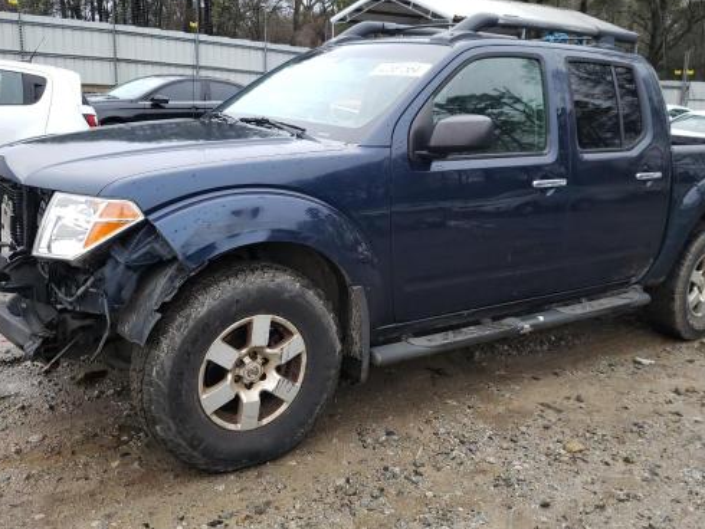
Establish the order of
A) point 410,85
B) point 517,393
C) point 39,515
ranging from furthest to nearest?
point 517,393, point 410,85, point 39,515

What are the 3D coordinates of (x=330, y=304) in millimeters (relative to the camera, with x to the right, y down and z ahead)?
(-99, 177, 3255)

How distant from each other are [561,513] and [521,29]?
309 centimetres

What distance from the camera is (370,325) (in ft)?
11.3

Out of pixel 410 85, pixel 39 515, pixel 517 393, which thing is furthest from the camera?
pixel 517 393

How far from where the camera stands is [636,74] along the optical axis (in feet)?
14.6

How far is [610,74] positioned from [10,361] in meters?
3.90

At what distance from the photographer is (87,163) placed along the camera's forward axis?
292 cm

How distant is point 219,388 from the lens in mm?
2971

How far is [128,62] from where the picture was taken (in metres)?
20.1

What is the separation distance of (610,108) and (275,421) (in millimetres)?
2697

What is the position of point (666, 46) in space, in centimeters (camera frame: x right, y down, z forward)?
(1625, -1127, 3658)

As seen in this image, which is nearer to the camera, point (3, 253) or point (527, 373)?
point (3, 253)

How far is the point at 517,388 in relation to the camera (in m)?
4.13

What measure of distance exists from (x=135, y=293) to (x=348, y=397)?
1.52 meters

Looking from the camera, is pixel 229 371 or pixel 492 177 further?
pixel 492 177

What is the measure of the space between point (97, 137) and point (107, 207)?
0.85 metres

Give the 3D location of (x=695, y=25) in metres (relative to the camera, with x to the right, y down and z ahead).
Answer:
(17.18, -11.99, 35.34)

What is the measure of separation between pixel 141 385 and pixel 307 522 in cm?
83

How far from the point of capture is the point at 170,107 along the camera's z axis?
35.0 feet

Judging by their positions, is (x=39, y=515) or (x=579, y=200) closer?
(x=39, y=515)

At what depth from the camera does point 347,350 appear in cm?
339

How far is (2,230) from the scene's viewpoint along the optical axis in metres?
3.34
